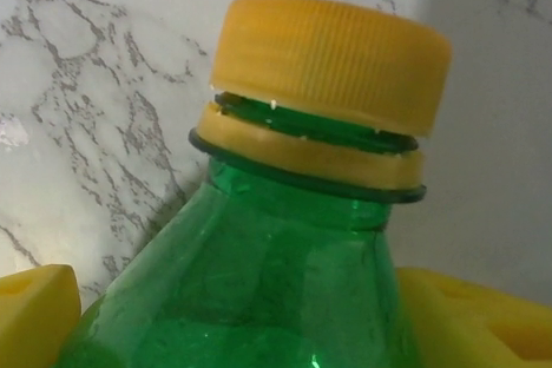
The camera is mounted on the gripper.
Question: how long the yellow cap seen at (x=313, y=56) in real life
Answer: around 3.5 centimetres

Question: i wonder if the yellow cap seen at (x=313, y=56) is wider than 3 centimetres
Answer yes or no.
Answer: No

